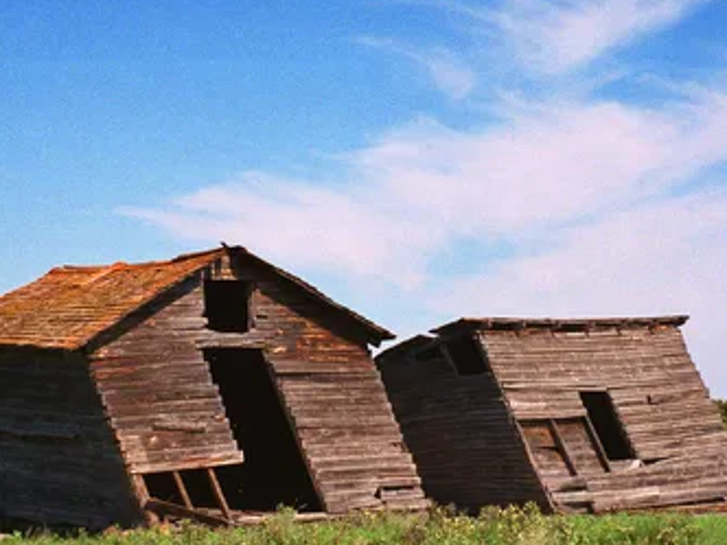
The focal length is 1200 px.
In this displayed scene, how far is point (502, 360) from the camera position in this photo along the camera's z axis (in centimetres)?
2542

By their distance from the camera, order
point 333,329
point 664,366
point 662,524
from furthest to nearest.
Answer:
point 664,366 > point 333,329 > point 662,524

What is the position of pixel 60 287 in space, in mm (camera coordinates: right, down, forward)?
(-6459, 332, 25486)

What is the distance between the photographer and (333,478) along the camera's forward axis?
2207cm

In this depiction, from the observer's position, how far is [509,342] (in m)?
25.7

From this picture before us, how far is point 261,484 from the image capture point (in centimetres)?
2813

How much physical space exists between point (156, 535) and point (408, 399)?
413 inches

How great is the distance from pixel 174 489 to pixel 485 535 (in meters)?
11.2

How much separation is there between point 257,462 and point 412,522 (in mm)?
9249

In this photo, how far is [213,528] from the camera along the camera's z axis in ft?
63.5

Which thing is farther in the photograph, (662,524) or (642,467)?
(642,467)

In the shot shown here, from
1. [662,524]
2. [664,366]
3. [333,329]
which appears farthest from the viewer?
[664,366]

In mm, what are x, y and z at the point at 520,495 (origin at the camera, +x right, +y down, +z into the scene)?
(3310, 4723, 25171)

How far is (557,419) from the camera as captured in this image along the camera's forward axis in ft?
84.8

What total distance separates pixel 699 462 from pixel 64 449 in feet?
47.2

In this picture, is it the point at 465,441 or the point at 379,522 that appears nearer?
the point at 379,522

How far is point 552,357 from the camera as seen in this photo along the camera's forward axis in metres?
26.2

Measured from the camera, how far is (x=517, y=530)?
17693 mm

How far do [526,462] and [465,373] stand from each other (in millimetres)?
2878

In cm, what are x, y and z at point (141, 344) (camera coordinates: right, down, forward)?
(-390, 127, 2098)

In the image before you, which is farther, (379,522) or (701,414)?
(701,414)

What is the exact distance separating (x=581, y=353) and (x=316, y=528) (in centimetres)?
1085

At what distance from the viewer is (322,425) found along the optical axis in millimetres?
22372
